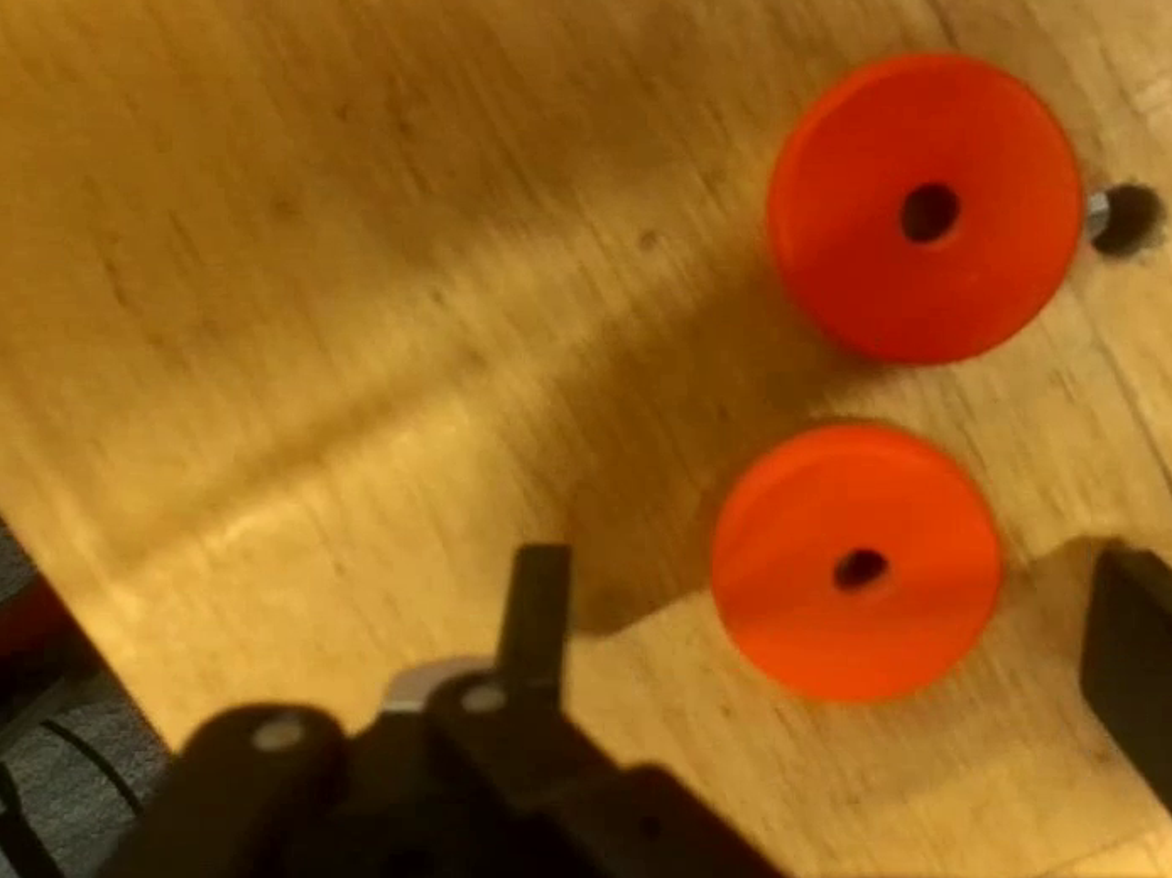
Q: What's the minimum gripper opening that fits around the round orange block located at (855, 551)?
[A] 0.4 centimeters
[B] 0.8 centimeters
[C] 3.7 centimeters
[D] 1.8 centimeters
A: C
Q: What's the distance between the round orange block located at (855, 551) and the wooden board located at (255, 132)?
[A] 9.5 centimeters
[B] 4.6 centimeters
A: A
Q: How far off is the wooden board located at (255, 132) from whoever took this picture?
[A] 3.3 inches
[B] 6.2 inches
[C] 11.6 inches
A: B
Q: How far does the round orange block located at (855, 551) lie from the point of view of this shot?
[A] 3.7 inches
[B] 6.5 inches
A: B
